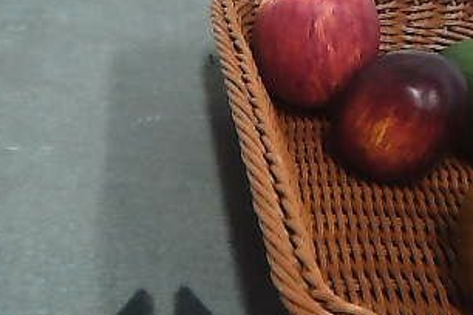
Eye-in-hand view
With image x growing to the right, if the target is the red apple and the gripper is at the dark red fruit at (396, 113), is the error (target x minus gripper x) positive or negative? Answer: Negative
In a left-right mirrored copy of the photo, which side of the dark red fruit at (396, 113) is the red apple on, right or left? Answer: Right
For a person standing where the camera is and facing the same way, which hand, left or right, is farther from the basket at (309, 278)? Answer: Left
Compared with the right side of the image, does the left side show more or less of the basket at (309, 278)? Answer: Less
